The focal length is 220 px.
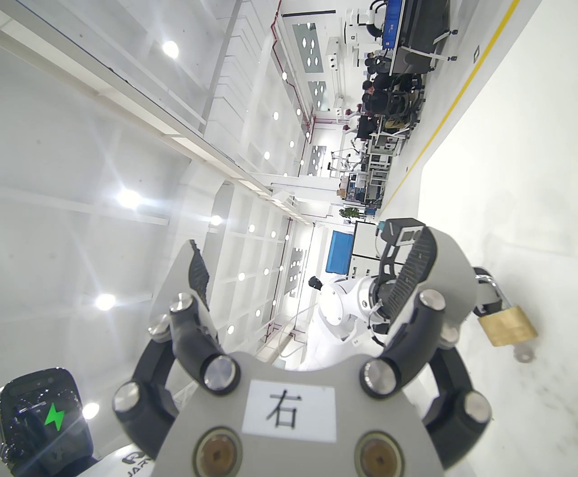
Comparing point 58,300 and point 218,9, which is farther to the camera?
point 218,9

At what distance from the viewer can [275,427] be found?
0.048 m

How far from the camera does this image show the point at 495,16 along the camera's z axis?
1462 millimetres

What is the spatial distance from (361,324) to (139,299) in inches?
151.24

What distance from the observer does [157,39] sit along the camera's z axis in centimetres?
272.6

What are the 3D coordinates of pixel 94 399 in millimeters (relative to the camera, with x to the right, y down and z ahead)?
(-2744, 2392, 2665)

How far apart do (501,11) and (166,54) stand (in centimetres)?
378.2

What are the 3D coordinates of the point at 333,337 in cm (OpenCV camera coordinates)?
(7.7, 19.6, 38.3)

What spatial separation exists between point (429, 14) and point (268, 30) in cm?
333.2

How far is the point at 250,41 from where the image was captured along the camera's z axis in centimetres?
397.2

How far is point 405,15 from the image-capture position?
2.158 m

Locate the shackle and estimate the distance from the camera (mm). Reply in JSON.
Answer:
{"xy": [496, 287], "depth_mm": 224}

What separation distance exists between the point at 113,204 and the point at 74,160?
0.656 m

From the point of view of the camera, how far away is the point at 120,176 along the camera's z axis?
273.6 centimetres

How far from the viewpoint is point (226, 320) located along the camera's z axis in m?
4.810

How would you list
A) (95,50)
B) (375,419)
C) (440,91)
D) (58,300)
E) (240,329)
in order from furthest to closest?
(240,329)
(440,91)
(58,300)
(95,50)
(375,419)

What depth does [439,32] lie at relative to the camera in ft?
7.476

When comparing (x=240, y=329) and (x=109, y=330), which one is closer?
(x=109, y=330)
